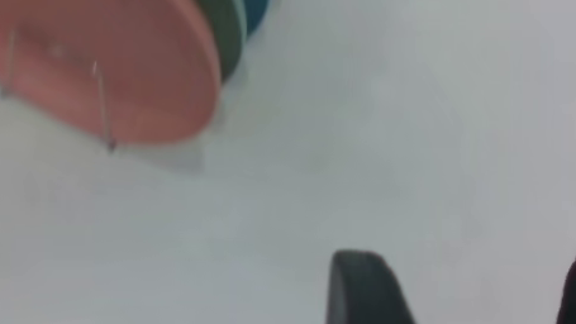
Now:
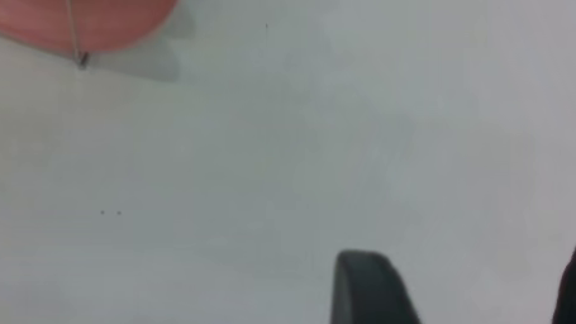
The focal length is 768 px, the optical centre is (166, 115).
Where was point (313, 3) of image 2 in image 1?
[343, 106]
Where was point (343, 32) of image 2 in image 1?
[368, 141]
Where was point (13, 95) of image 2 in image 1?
[42, 174]
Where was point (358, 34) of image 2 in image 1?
[382, 146]
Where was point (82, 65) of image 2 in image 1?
[112, 148]
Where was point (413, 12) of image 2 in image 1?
[441, 127]
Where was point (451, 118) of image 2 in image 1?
[458, 246]
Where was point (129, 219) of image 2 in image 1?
[134, 315]
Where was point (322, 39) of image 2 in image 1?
[345, 147]
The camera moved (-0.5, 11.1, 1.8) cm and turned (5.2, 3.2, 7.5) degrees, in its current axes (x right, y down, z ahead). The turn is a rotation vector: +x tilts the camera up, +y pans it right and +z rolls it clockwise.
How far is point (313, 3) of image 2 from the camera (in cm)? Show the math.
Match in image 1: (343, 106)
Lens distortion: small
With the camera's turn undone = (343, 106) rotated by (-5.2, -3.2, -7.5) degrees = (301, 155)
Parallax in y = 155 - 3 = 152 px
Pixels from centre = 155 - 115 = 40 px
Depth = (focal length * move down - pixels from centre * move ahead) / parallax = (768 * 11.1 - 40 * 1.8) / 152 = (8524.8 - 72) / 152 = 8452.8 / 152 = 55.6 cm
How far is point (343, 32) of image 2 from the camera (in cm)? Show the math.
Match in image 1: (368, 141)
Lens distortion: small
With the camera's turn undone = (368, 141) rotated by (-5.2, -3.2, -7.5) degrees = (330, 186)
Parallax in y = 186 - 32 = 154 px
Pixels from centre = 186 - 115 = 71 px
Depth = (focal length * move down - pixels from centre * move ahead) / parallax = (768 * 11.1 - 71 * 1.8) / 154 = (8524.8 - 127.8) / 154 = 8397 / 154 = 54.5 cm
